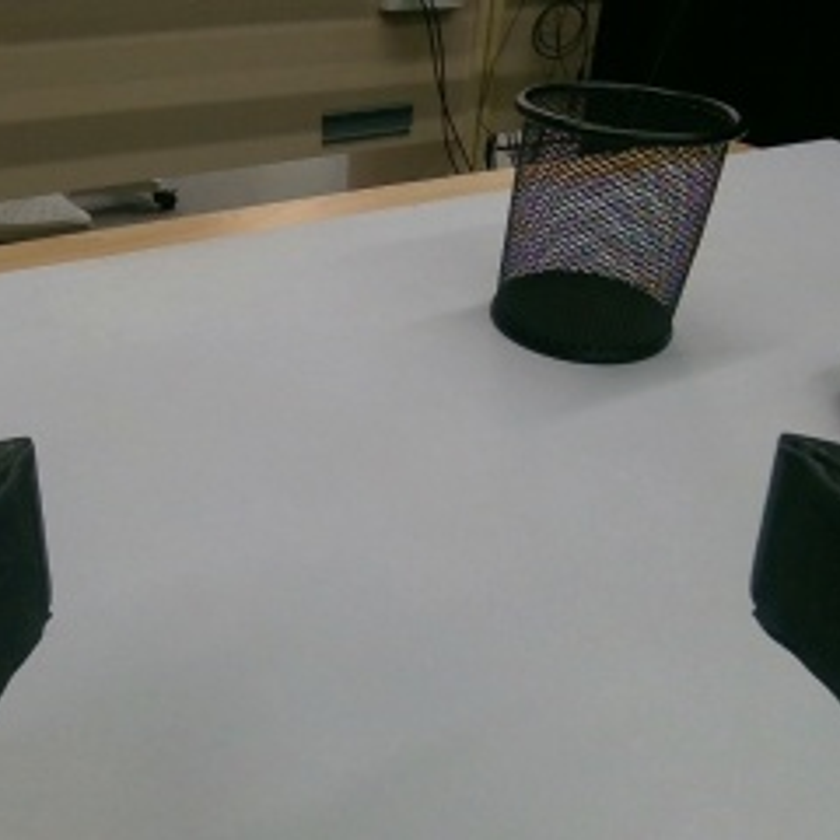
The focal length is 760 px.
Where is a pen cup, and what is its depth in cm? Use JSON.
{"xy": [628, 145], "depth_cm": 27.9}
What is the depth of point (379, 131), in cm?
160.3
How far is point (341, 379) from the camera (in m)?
0.32
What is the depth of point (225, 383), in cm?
31.7
